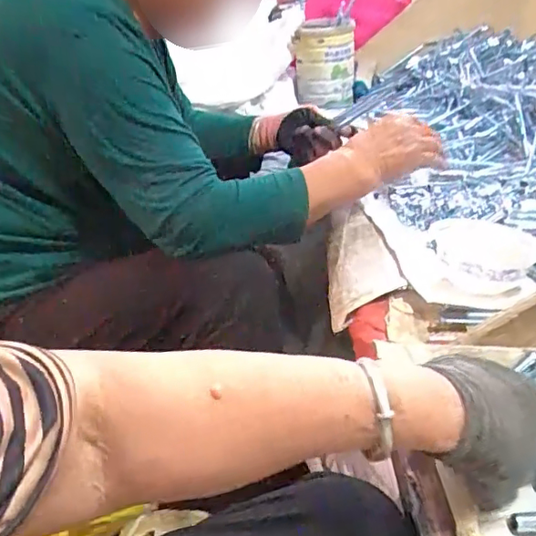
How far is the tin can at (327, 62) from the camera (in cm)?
116.6
